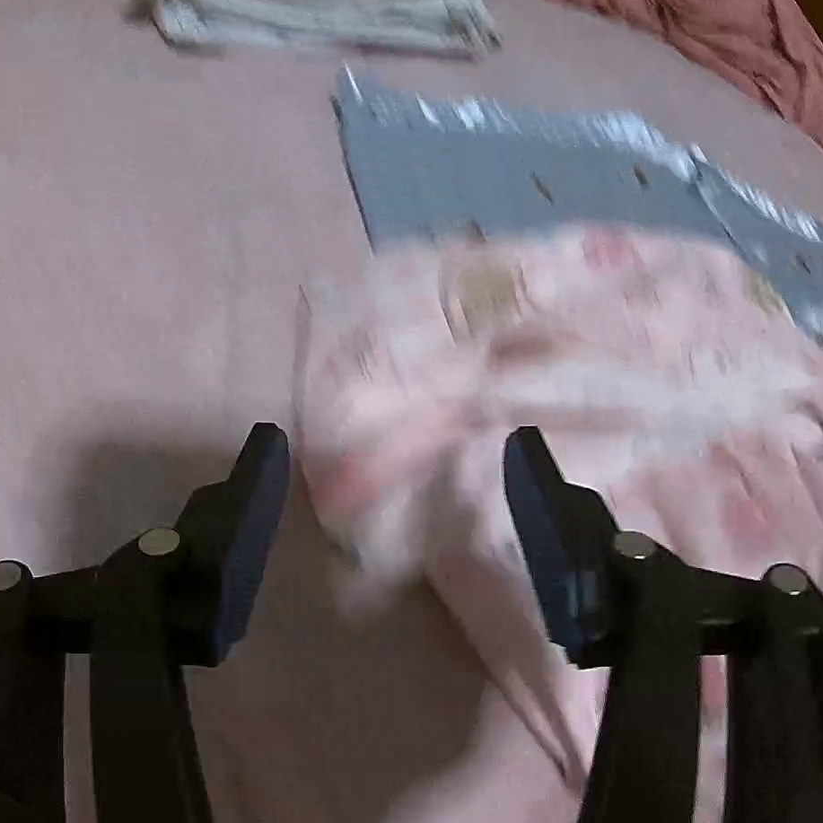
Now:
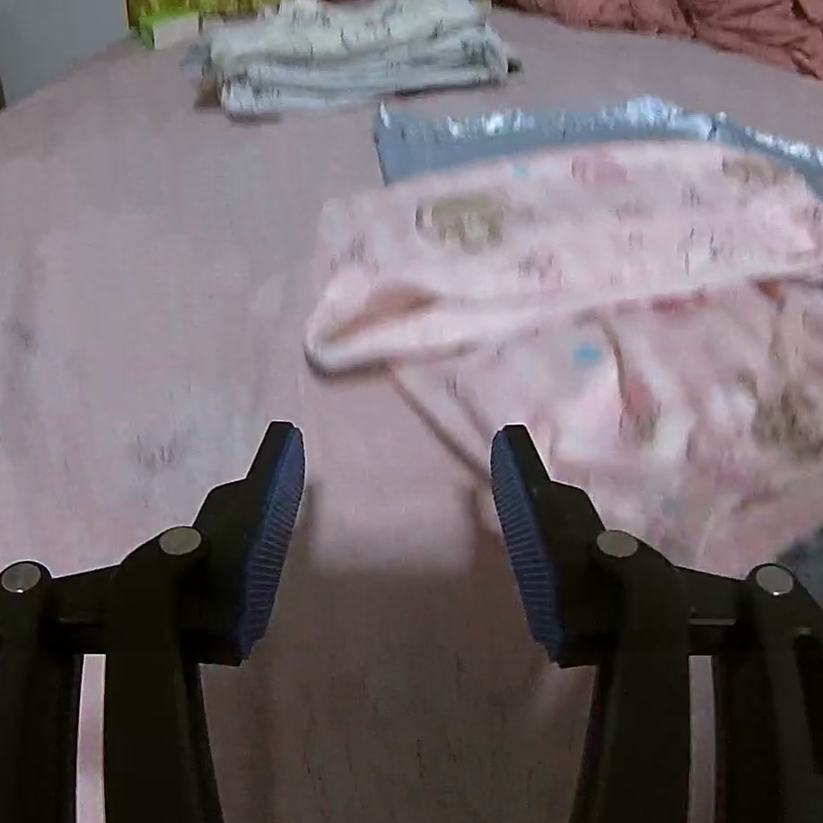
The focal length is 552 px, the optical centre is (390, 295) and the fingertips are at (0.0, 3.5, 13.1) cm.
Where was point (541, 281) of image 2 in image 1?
[552, 390]
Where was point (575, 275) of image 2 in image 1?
[586, 384]
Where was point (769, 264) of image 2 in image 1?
[760, 387]
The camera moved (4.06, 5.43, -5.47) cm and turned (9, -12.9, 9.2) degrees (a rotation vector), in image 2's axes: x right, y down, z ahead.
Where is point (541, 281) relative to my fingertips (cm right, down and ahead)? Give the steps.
Match in image 1: (552, 390)
Lens distortion: small
With the camera's turn undone = (552, 390) rotated by (-9, 12.9, -9.2) degrees = (732, 455)
Shift in x = 732 − 541 = 191 px
Pixels from centre = 732 − 390 = 342 px
Depth = (focal length × move right − pixels from centre × move ahead) ÷ shift = (552 × 4.06 − 342 × (-5.47)) ÷ 191 = (2241.12 − (-1870.74)) ÷ 191 = 4111.86 ÷ 191 = 21.5 cm
Right of the camera = (x − centre x) × depth ÷ focal length = (541 − 390) × 21.5 ÷ 552 = 5.9 cm
Down from the camera = (y − centre y) × depth ÷ focal length = (281 − 295) × 21.5 ÷ 552 = -0.5 cm
Offset = (right, down, depth) − fingertips = (5.9, -0.5, 21.5) − (0.0, 3.5, 13.1) = (5.9, -4.0, 8.4) cm
Would closing now pinch that exact spot? no
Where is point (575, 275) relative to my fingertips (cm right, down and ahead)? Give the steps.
Match in image 1: (586, 384)
Lens distortion: small
With the camera's turn undone = (586, 384) rotated by (-9, 12.9, -9.2) degrees = (774, 443)
Shift in x = 774 − 575 = 199 px
Pixels from centre = 774 − 390 = 384 px
Depth = (focal length × move right − pixels from centre × move ahead) ÷ shift = (552 × 4.06 − 384 × (-5.47)) ÷ 199 = (2241.12 − (-2100.48)) ÷ 199 = 4341.6 ÷ 199 = 21.8 cm
Right of the camera ≈ 7.6 cm
Down from the camera ≈ -0.8 cm
Offset = (right, down, depth) − fingertips = (7.6, -0.8, 21.8) − (0.0, 3.5, 13.1) = (7.6, -4.3, 8.7) cm
Would closing now pinch that exact spot? no
